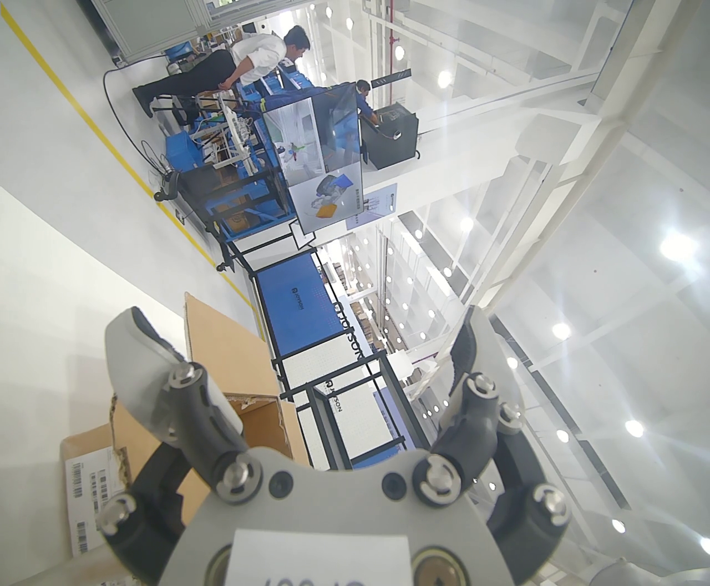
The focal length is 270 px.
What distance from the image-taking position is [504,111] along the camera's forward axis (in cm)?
379.0

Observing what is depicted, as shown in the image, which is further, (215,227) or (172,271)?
(215,227)

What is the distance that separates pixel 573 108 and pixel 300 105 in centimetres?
436.3

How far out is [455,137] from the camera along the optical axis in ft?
12.519

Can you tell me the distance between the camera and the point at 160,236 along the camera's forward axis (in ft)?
6.374

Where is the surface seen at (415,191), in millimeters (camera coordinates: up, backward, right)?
(1650, -4098, 1181)

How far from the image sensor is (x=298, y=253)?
166.95 inches

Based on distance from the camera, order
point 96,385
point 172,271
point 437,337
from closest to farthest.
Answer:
point 96,385 < point 172,271 < point 437,337

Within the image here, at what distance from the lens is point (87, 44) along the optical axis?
173.6cm

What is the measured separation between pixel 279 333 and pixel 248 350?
130.13 inches

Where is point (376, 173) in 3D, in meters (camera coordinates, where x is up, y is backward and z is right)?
(1.772, -3.772, 0.531)

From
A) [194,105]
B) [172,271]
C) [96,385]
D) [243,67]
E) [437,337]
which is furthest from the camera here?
[437,337]

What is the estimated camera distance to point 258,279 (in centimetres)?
410.8

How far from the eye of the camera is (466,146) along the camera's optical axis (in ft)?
12.358

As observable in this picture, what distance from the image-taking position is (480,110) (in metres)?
3.832

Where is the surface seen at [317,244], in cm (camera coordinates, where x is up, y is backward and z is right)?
(79.0, -398.5, -33.4)

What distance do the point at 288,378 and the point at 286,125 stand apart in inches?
108.62

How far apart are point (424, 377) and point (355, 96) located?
6774mm

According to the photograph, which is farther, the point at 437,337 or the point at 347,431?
the point at 437,337

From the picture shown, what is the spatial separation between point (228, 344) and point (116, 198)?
185.0cm

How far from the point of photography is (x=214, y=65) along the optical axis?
2478mm

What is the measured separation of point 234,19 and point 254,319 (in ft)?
10.447

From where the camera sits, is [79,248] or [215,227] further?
[215,227]
